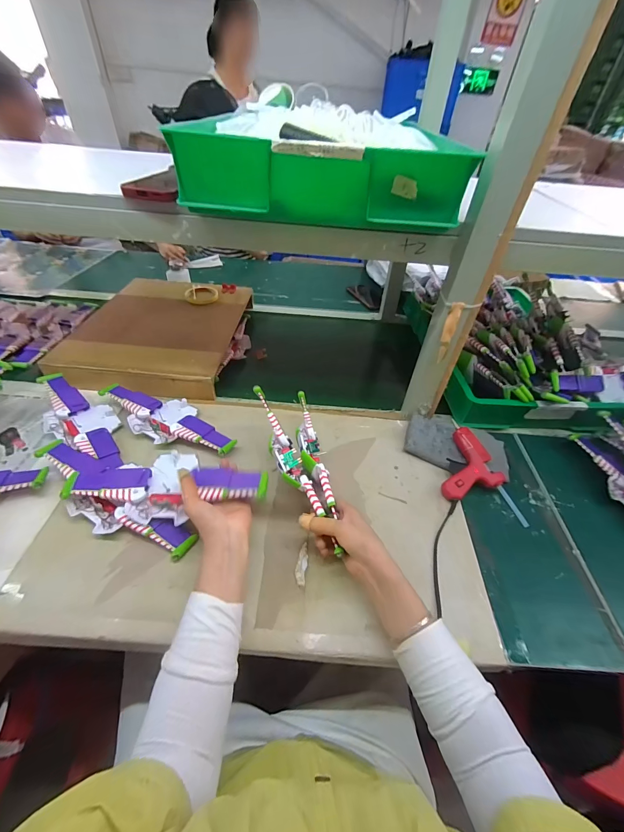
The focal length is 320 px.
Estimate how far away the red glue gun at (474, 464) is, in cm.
57.9
